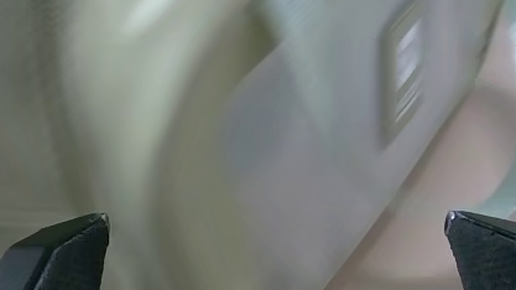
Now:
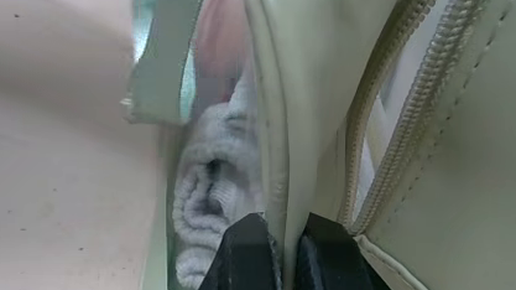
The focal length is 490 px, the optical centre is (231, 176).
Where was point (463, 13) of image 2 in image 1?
moved
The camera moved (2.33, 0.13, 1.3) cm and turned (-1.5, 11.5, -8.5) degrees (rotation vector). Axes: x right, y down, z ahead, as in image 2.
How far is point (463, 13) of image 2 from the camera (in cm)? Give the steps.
Match in image 1: it moved, so can't triangulate
Estimated depth ≈ 7.3 cm
